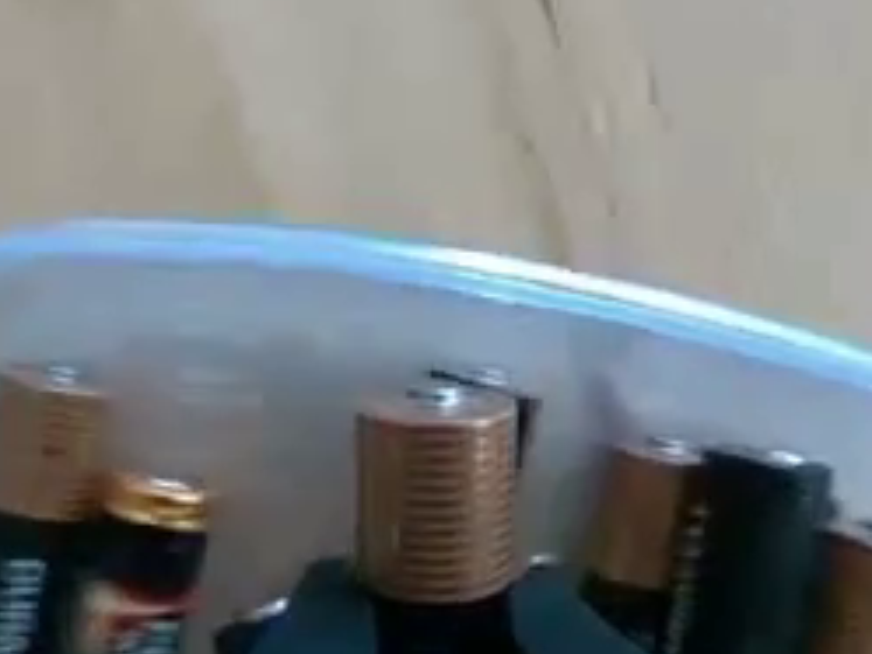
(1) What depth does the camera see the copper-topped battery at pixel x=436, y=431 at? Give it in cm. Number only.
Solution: 9.3
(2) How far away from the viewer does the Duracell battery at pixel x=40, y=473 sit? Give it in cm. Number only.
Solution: 13.3
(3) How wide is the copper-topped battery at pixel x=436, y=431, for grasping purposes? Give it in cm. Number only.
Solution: 1.3
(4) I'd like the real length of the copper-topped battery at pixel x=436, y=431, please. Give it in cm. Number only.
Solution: 1.9
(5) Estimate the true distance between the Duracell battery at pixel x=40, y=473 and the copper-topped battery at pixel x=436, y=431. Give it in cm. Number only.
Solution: 5.9
